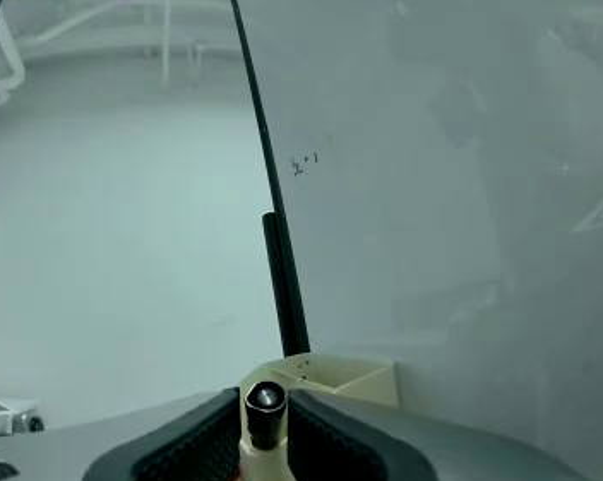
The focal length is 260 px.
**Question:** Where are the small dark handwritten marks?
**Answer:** They are on the pale grey panel, to the right of the black strip.

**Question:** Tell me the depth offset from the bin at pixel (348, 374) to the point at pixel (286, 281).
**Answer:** 3.6 in

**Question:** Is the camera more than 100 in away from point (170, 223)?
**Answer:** nope

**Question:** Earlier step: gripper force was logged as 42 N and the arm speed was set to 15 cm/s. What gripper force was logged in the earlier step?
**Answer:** 42 N

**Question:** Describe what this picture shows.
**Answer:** A gripper with dark fingers is in front of a pale panel with a black edge, with a cream-coloured open holder near the bottom.

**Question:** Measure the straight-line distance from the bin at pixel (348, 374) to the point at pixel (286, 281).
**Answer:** 4.9 in

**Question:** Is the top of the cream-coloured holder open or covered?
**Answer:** The top of the holder is open.

